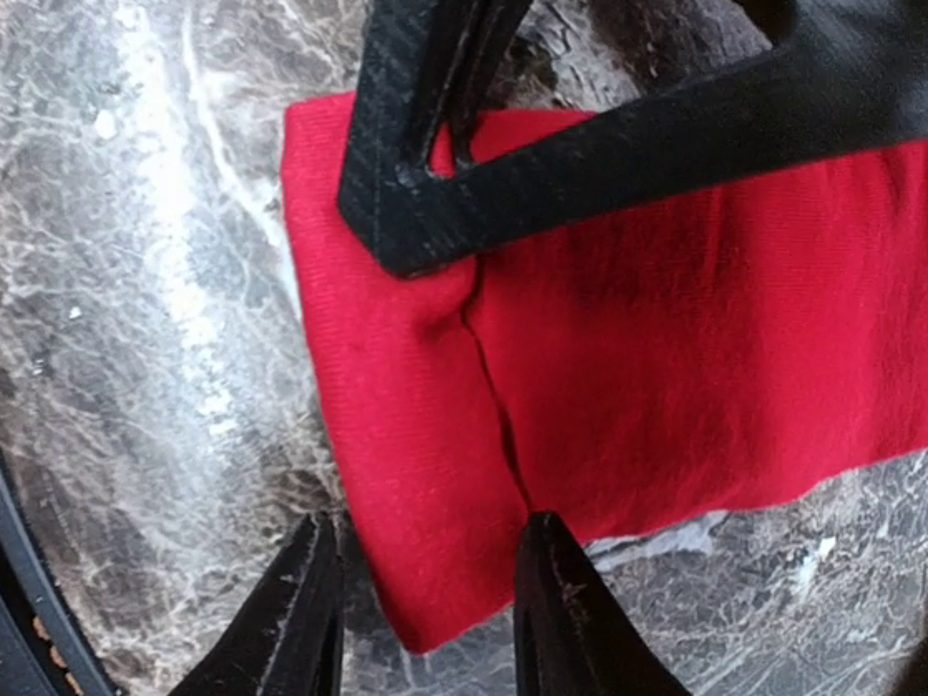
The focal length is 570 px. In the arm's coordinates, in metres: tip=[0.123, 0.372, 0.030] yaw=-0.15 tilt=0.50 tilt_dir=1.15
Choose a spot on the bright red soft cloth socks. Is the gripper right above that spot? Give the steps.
Bright red soft cloth socks: at (658, 343)
Where the gripper would land: (428, 533)
Error right in the picture ~ 0.039 m
Error up in the picture ~ 0.028 m
Picture right, in the arm's axes = (cos(yaw), sin(yaw)) = (cos(-0.15), sin(-0.15)) = (0.989, -0.149)
Picture up, in the arm's axes = (-sin(yaw), cos(yaw)) = (0.149, 0.989)
Move = error right * picture right + error up * picture up = 0.039 * (0.989, -0.149) + 0.028 * (0.149, 0.989) = (0.043, 0.022) m
Goal = tip + move = (0.123, 0.372) + (0.043, 0.022) = (0.166, 0.394) m
Distance to move = sqrt(0.043**2 + 0.022**2) = 0.048 m
Lined up (within 0.02 m)? 0.048 >= 0.02, so no
